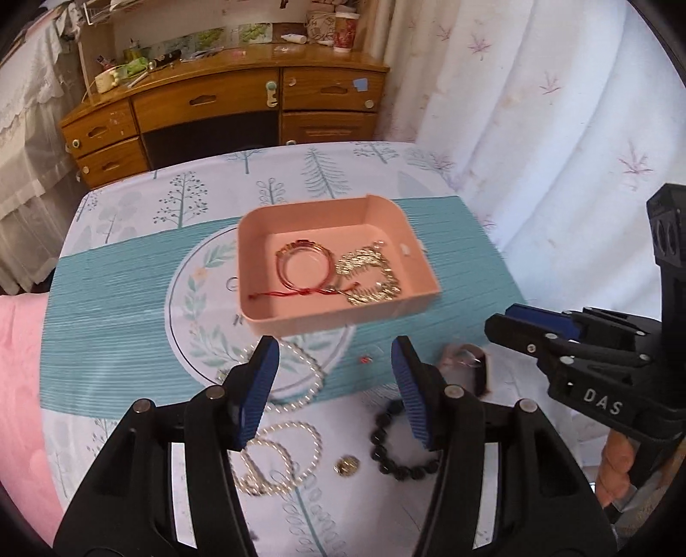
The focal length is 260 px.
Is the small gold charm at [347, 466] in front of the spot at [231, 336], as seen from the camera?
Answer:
Yes.
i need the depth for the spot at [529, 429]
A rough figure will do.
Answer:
5 cm.
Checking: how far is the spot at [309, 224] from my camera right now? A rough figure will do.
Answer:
30 cm.
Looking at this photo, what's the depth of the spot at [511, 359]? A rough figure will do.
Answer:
25 cm.
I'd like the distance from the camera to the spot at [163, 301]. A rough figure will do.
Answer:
24 cm.
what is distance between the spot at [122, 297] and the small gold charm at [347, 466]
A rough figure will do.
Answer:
30 cm.
